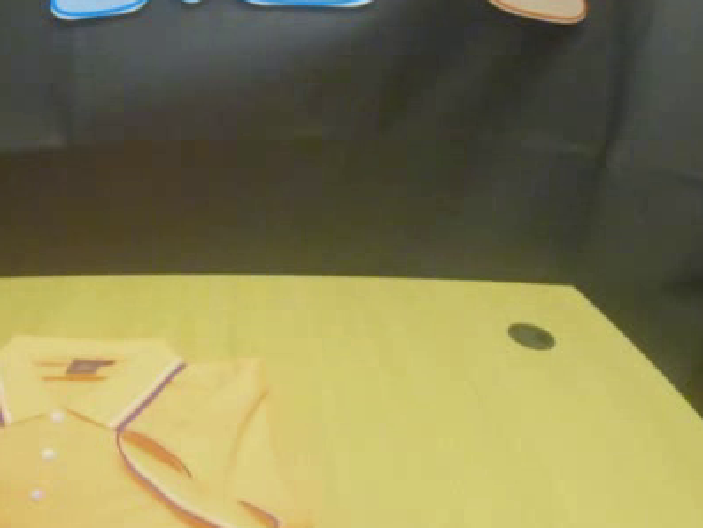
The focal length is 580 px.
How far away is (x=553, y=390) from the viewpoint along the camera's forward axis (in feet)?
1.658

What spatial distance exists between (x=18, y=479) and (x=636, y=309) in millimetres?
771

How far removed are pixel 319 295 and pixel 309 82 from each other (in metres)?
0.269

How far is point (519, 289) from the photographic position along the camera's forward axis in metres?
0.713

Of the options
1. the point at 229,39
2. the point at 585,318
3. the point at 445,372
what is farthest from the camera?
the point at 585,318

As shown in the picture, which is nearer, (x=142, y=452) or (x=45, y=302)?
(x=142, y=452)

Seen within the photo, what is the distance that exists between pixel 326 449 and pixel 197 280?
0.317m

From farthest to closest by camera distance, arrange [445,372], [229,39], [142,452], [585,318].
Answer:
1. [585,318]
2. [229,39]
3. [445,372]
4. [142,452]

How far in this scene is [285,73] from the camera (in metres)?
0.589

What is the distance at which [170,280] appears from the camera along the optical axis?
0.625m

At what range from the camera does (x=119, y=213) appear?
612 mm

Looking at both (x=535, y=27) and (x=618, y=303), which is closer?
(x=535, y=27)

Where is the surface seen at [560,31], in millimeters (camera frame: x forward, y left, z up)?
(622, -277, 337)

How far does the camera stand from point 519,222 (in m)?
0.714

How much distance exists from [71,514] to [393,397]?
27.8 centimetres

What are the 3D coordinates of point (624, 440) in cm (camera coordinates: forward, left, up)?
(44.4, -25.4, -15.9)

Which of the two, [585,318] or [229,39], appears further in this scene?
[585,318]

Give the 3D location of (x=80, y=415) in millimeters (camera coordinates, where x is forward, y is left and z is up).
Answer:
(377, 203, -127)

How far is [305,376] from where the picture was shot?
479 mm

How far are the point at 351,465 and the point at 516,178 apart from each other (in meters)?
0.468

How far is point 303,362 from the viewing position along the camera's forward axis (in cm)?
50.0

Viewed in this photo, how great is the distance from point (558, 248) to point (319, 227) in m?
0.329

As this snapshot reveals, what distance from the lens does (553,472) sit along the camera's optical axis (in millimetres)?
397
